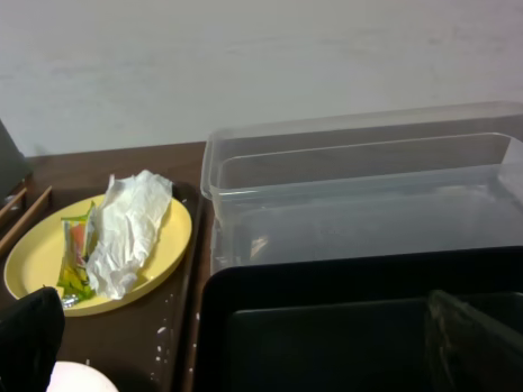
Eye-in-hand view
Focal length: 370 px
What distance is the plate at (33, 257) from the camera at? A rough figure will do. Don't use digits.
three hundred seventy-eight millimetres

Looking at the image, is the plate at (33, 257) situated on the gripper's left or right?
left

